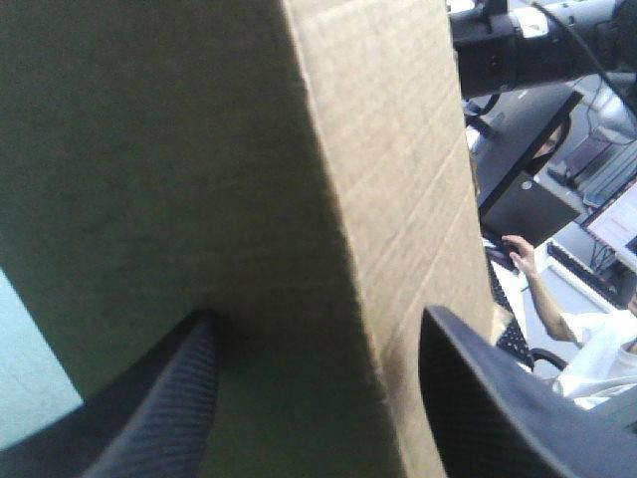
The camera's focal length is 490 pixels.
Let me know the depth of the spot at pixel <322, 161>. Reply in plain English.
Close to 9.4 centimeters.

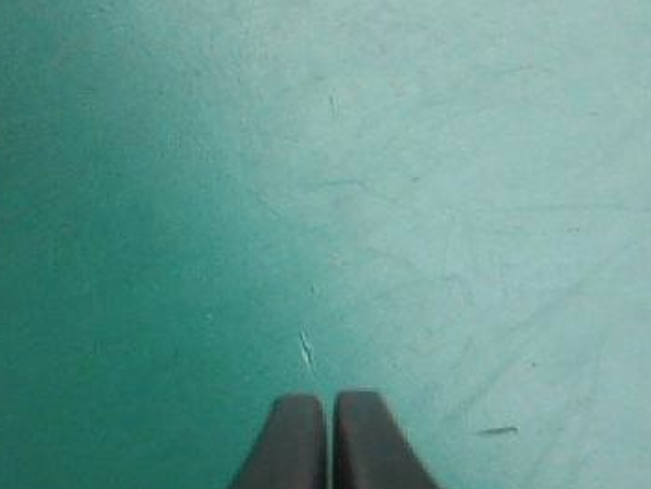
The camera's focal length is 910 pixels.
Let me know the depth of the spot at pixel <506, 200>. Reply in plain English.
Close to 23.9 centimeters.

